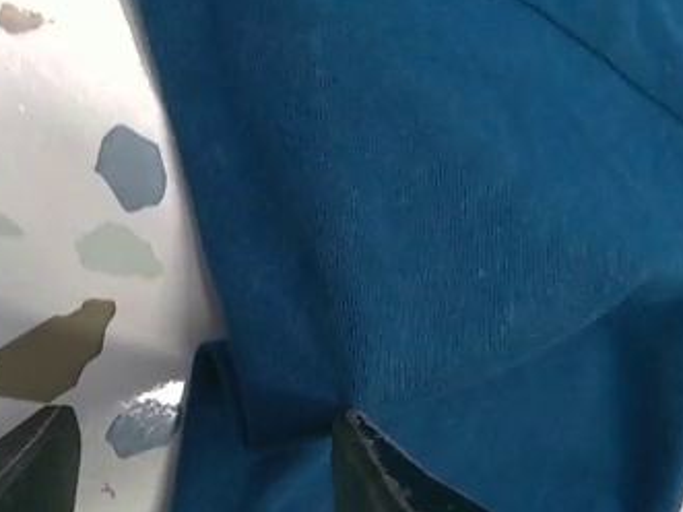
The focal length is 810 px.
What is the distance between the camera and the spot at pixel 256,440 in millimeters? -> 161
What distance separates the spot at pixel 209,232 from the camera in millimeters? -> 149
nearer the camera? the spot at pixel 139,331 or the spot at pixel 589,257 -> spot at pixel 139,331
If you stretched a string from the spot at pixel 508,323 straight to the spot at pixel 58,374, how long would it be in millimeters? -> 91
